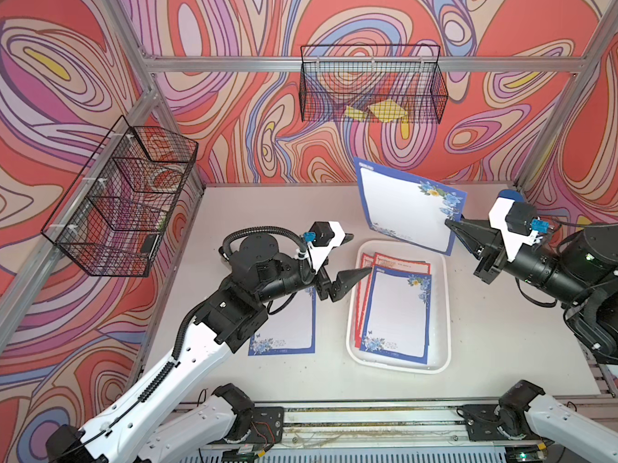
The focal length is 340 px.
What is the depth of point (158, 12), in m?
0.830
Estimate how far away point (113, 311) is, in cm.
81.5
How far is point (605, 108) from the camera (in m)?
0.855
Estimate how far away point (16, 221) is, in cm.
57.5
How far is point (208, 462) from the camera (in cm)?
71.0
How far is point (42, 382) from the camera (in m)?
0.617
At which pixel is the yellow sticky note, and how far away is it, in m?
(386, 110), 0.926 m
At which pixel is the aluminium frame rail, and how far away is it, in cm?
(152, 63), 89.0 cm
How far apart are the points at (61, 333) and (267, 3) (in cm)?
85.4
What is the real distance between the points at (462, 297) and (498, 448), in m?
0.355
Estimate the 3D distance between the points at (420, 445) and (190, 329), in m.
0.574
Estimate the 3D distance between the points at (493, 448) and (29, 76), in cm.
116.0
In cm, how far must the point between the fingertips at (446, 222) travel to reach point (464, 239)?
3.9
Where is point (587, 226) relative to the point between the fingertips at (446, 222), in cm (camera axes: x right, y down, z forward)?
13.1, 0.3, -12.9
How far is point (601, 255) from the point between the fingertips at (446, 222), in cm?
20.4
